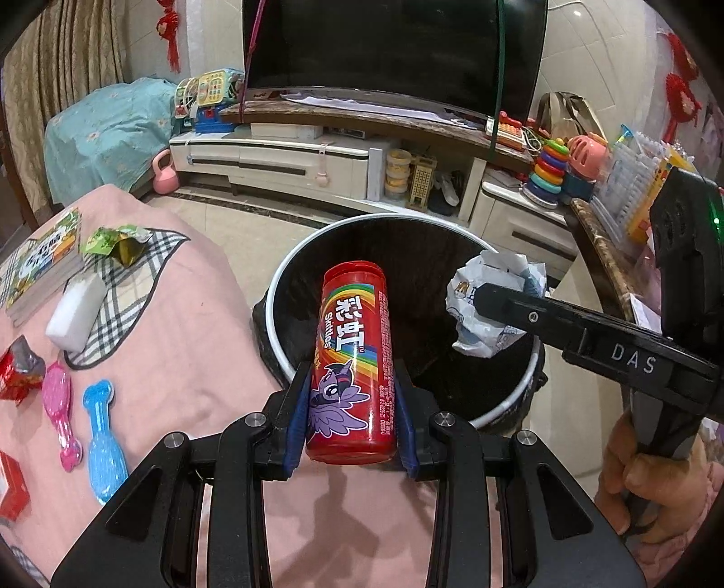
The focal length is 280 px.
Who's closer to the camera, the red candy tube @ (353, 357) or the bin @ (317, 239)?
red candy tube
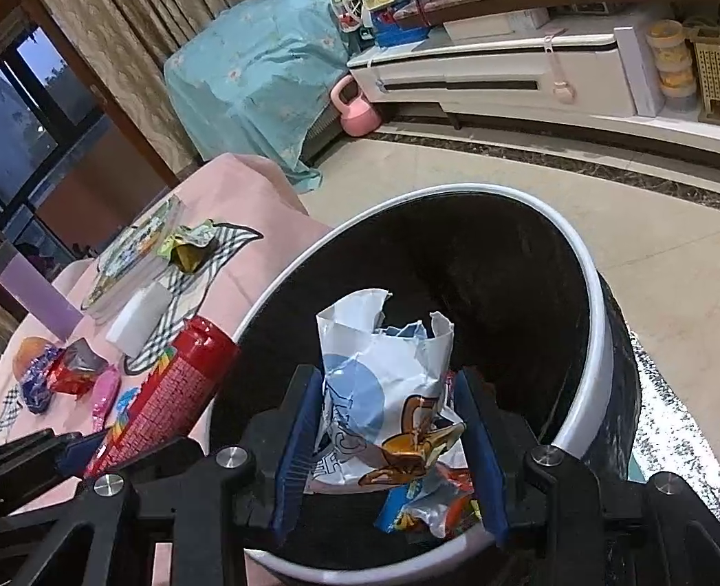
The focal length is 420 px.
Who's closer to the camera, pixel (72, 450) or pixel (538, 530)?
pixel (538, 530)
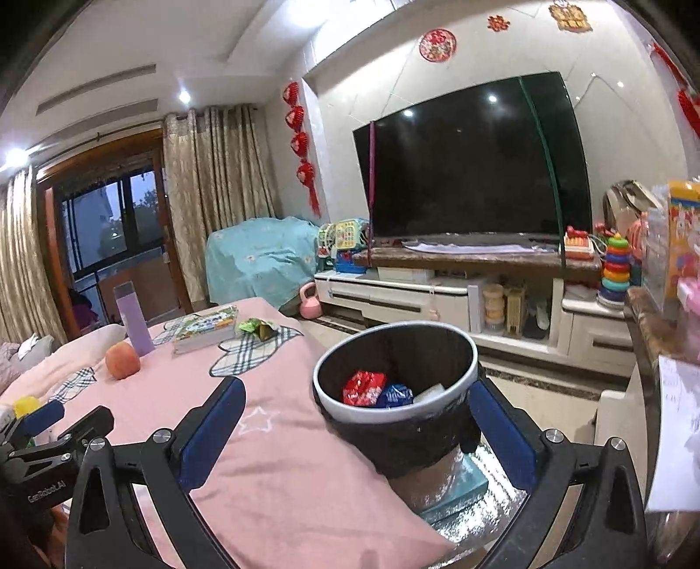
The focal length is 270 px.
Who's closer to the camera, the blue wrapper @ (394, 396) or the bin @ (350, 413)?
bin
